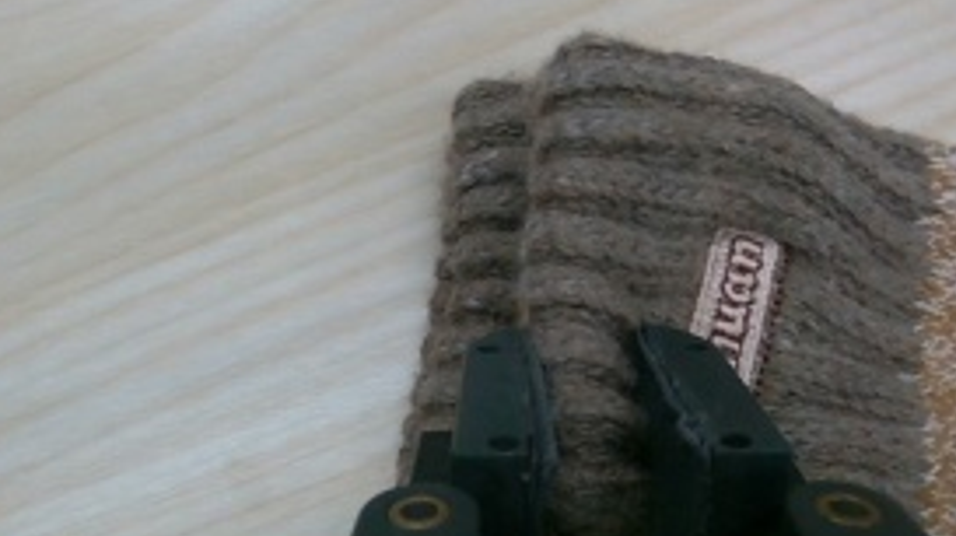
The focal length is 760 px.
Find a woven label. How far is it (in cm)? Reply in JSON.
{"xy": [740, 282], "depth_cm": 11.1}
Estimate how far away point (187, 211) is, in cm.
13.8
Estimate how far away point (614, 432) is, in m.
0.09
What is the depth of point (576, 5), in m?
0.16
